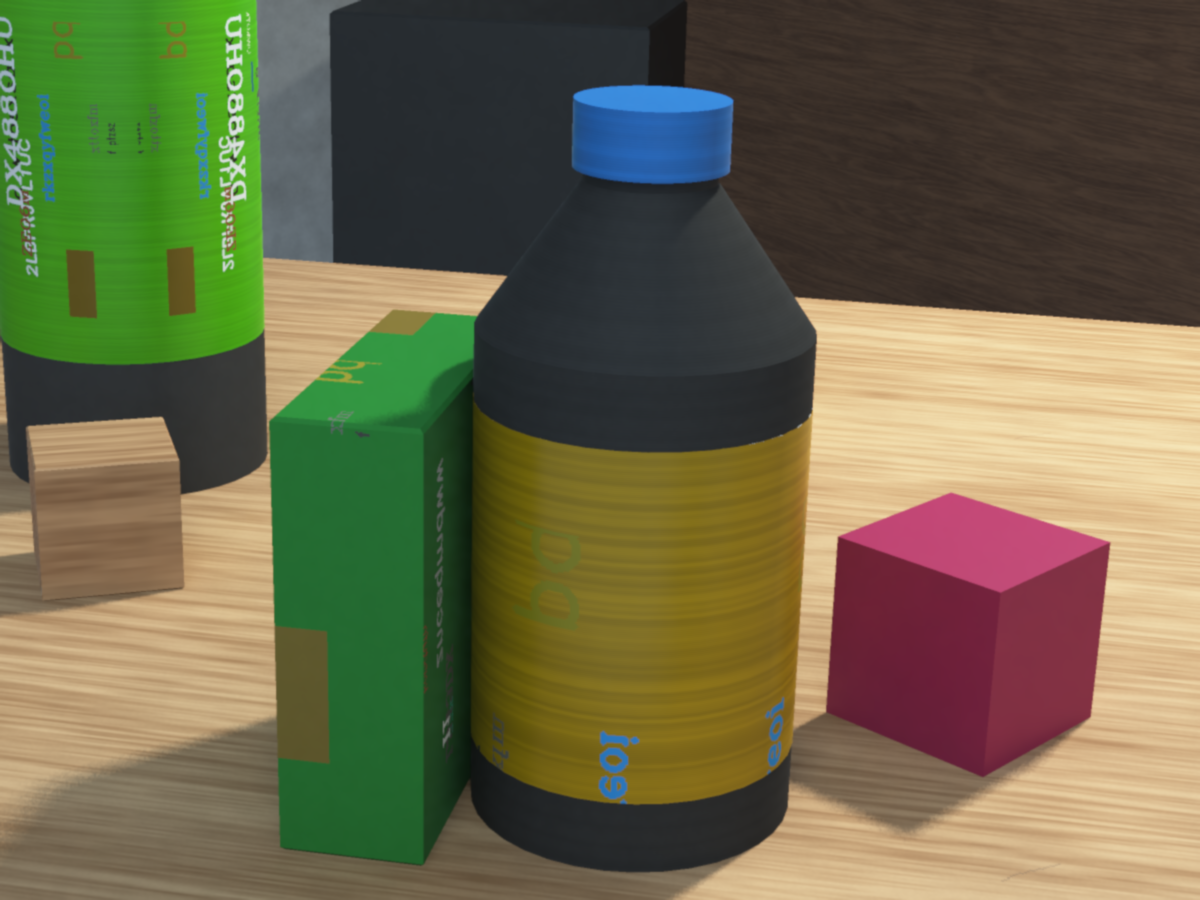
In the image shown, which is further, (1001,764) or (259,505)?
(259,505)

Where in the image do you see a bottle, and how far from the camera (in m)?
[639,507], 0.383 m

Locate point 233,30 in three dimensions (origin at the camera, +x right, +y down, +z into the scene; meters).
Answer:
(-0.101, -0.115, 0.575)

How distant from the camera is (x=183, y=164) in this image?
57.2 cm

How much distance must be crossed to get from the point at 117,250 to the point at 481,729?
21.7cm

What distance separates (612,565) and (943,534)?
10.9 centimetres

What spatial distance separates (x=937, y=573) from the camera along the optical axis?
0.45m

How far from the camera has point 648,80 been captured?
2765 millimetres

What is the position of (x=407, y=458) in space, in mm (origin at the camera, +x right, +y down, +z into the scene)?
(-35, 2, 381)

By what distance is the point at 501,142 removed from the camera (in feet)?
9.27

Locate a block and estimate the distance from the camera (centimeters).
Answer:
(966, 630), 44.4 centimeters

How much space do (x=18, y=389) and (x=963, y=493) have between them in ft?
0.91

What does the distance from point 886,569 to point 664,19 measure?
2.47 metres

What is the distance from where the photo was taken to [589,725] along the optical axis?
0.40 meters

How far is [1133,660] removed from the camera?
50.9cm

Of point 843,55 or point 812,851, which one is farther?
point 843,55

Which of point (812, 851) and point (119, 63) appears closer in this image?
point (812, 851)

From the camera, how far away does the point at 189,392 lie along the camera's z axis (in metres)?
0.59

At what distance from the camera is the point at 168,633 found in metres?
0.51
